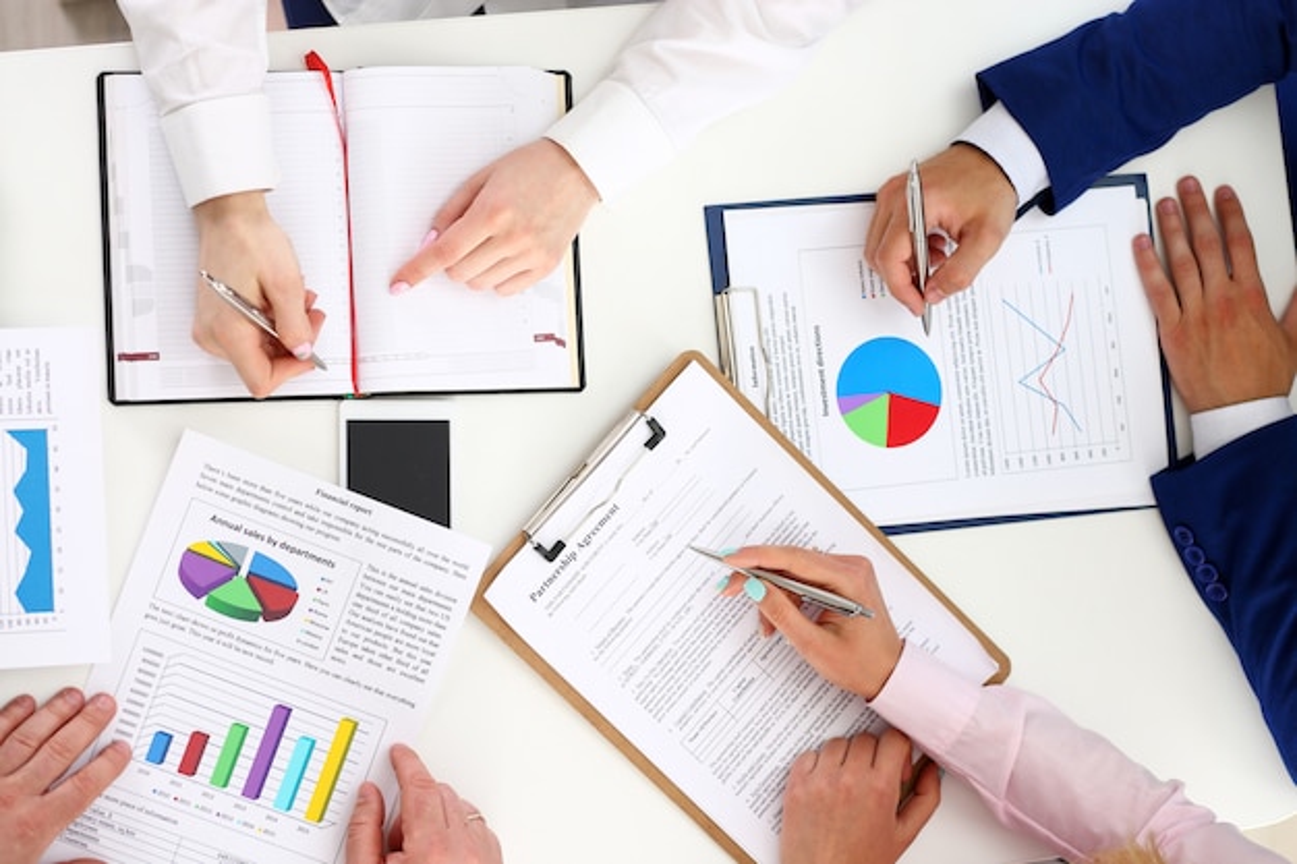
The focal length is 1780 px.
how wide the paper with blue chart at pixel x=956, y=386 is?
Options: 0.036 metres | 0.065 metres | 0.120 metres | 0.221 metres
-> 0.221 metres
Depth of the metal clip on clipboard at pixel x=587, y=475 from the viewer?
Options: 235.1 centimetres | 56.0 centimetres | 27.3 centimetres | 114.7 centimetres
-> 114.7 centimetres
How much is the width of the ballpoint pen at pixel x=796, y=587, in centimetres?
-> 0.8 centimetres.
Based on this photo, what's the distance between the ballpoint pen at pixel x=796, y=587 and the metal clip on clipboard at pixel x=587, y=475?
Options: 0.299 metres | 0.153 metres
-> 0.153 metres
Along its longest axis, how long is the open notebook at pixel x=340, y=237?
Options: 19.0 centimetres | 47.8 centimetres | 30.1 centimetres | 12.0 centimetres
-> 30.1 centimetres
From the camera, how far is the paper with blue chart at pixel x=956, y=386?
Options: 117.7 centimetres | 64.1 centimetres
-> 117.7 centimetres
